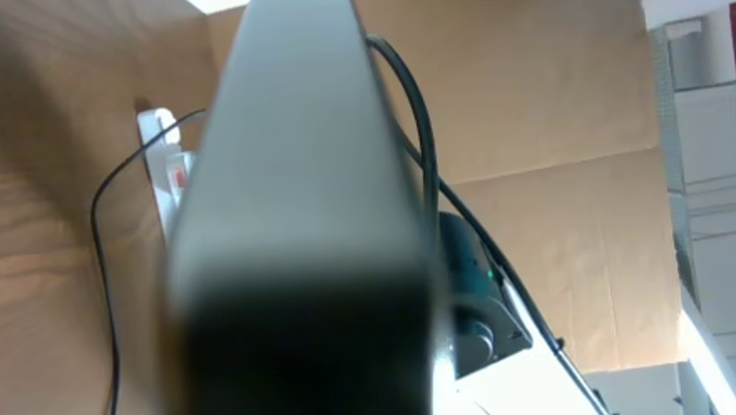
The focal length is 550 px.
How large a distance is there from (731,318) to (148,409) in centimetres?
358.8

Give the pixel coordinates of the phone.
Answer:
(298, 245)

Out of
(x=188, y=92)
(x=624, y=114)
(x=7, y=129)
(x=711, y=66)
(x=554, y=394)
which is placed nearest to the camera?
(x=554, y=394)

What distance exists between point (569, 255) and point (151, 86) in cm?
80.0

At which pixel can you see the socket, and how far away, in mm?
[166, 159], 618 mm

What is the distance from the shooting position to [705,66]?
10.378 ft

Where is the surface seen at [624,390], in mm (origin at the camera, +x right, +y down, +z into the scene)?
(1644, 1184, 3649)

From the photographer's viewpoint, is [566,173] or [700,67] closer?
[566,173]

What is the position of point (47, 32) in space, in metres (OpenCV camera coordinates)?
(-0.283, -0.155, 0.454)

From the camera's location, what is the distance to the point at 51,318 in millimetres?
387

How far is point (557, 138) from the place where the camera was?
1.035 meters

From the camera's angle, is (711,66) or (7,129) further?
(711,66)

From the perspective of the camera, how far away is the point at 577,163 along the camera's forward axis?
1040 mm

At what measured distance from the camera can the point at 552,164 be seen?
1.042 metres

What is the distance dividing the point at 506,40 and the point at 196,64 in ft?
1.834

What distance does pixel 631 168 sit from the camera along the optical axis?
103.8cm

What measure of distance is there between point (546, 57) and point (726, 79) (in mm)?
2691

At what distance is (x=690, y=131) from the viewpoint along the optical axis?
3140mm

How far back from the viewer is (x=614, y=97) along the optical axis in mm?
1022
